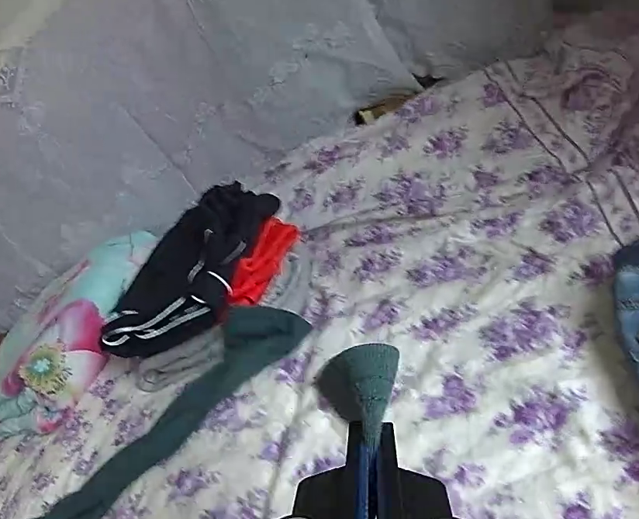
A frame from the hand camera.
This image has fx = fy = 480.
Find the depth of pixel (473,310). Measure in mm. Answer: 416 mm
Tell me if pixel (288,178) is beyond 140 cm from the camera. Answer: no
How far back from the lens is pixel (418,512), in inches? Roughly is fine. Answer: 3 in
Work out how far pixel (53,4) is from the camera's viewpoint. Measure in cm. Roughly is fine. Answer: 73 cm
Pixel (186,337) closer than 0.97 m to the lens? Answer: yes
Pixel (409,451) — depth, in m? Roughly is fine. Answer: 0.32 m
